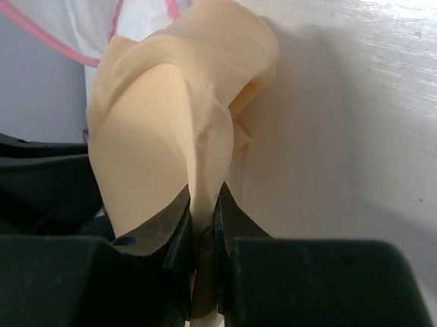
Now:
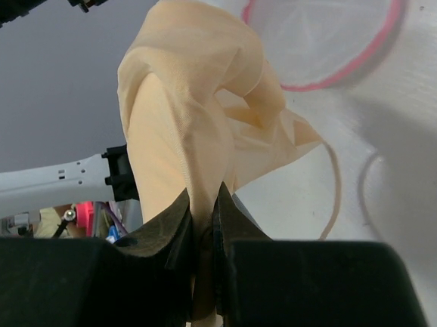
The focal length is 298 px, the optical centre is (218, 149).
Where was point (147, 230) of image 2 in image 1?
on the gripper
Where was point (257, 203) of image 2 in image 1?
hidden
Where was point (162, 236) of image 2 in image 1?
on the gripper
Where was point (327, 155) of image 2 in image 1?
hidden
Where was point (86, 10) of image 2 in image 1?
moved
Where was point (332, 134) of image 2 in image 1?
hidden
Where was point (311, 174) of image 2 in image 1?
hidden
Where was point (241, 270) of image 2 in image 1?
on the gripper
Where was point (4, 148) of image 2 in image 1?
out of view
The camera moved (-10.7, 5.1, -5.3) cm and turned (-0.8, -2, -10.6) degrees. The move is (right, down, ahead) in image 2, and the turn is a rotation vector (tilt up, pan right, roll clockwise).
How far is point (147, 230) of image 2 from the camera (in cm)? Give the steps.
Same point in image 1: it moves with the camera, so can't triangulate
Depth by eye ≈ 8.4 cm
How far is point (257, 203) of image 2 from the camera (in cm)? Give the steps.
Same point in image 1: hidden, so can't triangulate
Depth by eye ≈ 39.4 cm
